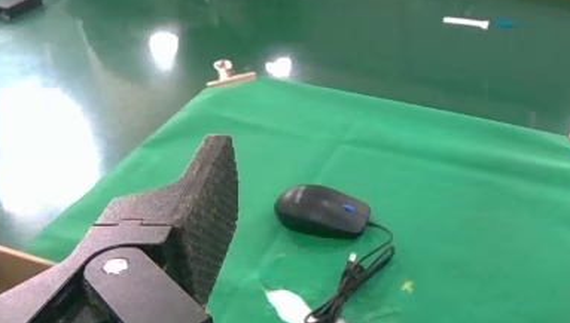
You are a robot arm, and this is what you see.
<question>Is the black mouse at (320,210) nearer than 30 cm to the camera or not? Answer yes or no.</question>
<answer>no</answer>
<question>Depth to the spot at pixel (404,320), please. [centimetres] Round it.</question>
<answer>62 cm</answer>
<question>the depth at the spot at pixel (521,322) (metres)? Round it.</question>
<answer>0.60 m</answer>
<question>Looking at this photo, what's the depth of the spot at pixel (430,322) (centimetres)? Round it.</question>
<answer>61 cm</answer>
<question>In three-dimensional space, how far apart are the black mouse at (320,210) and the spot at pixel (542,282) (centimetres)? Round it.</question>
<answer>24 cm</answer>
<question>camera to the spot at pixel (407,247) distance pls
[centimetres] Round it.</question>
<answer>69 cm</answer>
